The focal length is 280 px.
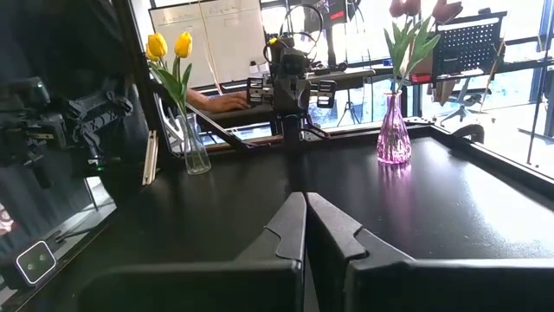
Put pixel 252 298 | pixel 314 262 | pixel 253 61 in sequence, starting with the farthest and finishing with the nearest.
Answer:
1. pixel 253 61
2. pixel 314 262
3. pixel 252 298

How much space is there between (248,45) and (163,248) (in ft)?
10.212

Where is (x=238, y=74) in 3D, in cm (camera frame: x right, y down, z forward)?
(-51.2, -96.6, 328.2)

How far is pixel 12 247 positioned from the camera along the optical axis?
1.949m

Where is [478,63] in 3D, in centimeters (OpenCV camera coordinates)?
(153.8, -73.0, 218.4)

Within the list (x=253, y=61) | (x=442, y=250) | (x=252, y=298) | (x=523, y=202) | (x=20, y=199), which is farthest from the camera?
(x=253, y=61)

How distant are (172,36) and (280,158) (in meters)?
3.026

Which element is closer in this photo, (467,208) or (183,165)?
(467,208)

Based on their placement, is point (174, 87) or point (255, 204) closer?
point (255, 204)

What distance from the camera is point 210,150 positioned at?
2.656 ft

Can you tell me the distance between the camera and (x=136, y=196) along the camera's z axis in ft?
2.053

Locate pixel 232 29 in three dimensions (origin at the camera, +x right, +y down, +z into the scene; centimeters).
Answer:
(-55.8, -141.8, 313.1)

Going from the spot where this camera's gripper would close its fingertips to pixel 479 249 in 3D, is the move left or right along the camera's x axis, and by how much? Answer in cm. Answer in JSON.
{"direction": "right", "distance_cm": 22.2}

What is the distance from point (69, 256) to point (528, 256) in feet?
2.006

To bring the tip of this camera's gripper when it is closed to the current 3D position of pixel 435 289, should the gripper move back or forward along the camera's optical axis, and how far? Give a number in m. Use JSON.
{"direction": "back", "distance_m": 0.073}

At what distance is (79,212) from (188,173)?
8.033ft

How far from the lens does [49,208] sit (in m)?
2.271

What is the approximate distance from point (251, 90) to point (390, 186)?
0.328m

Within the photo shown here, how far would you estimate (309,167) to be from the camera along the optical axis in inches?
25.34

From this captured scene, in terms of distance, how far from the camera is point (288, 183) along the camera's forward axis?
57.6 centimetres

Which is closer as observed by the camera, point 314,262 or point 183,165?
point 314,262

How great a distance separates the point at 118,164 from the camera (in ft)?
2.677

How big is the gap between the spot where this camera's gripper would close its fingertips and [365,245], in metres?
0.045

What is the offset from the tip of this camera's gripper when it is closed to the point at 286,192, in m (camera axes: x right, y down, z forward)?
(-0.003, 0.050, 0.430)

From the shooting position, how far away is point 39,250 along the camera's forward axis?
378mm

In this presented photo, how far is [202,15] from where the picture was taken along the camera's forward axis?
307.9cm

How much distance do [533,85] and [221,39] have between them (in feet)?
12.146
